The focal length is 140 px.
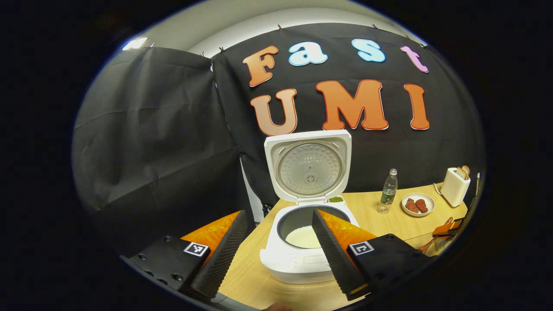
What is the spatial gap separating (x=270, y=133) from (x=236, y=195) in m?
0.595

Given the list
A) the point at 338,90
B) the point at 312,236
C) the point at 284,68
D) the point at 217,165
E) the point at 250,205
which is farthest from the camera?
the point at 250,205

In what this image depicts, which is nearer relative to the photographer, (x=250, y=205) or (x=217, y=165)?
(x=217, y=165)

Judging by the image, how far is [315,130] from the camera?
2.375 feet

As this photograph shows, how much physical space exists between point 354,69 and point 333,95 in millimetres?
216

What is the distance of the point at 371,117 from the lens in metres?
0.541

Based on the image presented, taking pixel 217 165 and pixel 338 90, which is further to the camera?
pixel 217 165

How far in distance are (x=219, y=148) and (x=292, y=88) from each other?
64.5cm

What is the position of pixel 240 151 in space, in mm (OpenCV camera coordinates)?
(-287, -44, 1073)

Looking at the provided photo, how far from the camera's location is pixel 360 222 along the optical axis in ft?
1.391

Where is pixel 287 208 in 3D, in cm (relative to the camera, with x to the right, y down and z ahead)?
(3.7, 19.6, 43.1)

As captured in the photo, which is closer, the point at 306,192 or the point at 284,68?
the point at 306,192

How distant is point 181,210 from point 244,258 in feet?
1.413

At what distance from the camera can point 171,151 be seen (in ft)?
1.820

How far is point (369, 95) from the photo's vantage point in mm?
504

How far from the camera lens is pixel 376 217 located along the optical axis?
412 mm

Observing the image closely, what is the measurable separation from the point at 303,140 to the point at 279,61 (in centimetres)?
71.2

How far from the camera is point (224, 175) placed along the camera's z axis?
2.963ft

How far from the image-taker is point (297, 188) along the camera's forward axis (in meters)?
0.431

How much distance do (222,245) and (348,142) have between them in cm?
35.9

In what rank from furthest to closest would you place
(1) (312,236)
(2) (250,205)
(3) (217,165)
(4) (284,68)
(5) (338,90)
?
(2) (250,205)
(3) (217,165)
(4) (284,68)
(5) (338,90)
(1) (312,236)

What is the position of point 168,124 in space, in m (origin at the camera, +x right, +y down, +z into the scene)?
(-0.566, -0.194, 0.543)

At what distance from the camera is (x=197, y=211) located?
2.080 feet
